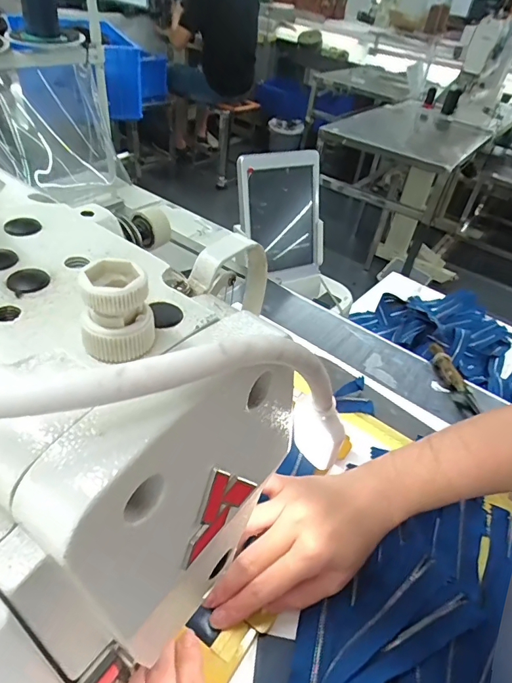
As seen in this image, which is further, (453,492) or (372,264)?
(372,264)

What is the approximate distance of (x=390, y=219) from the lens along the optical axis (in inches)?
93.69

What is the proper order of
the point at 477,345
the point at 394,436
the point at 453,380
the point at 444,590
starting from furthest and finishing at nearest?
1. the point at 477,345
2. the point at 453,380
3. the point at 394,436
4. the point at 444,590

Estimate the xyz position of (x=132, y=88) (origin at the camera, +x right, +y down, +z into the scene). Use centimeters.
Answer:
(-40.4, -82.6, 144.5)

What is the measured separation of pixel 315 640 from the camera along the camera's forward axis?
301 mm

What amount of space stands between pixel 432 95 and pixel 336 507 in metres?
2.673

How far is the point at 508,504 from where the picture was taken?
397 mm

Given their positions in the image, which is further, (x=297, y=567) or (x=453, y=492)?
(x=453, y=492)

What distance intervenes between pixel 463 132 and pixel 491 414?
2.065 metres

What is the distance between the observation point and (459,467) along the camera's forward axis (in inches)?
13.78

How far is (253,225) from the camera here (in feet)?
2.356

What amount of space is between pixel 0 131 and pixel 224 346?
0.869 m

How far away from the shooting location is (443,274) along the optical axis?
2291 millimetres

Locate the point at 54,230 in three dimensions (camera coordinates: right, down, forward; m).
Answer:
(-0.076, -0.042, 0.167)

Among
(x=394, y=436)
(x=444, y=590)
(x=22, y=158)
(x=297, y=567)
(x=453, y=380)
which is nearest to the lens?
(x=297, y=567)

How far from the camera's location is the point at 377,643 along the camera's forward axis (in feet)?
0.977

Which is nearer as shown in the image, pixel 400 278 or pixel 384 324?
pixel 384 324

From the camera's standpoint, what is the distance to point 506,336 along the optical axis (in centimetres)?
100.7

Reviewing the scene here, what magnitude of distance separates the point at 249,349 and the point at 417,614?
0.985 ft

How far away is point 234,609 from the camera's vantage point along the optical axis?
292 mm

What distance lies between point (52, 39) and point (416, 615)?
3.164ft

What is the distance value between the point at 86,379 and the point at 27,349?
3.7cm

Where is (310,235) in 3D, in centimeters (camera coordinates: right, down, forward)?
(9.6, -18.6, 77.8)
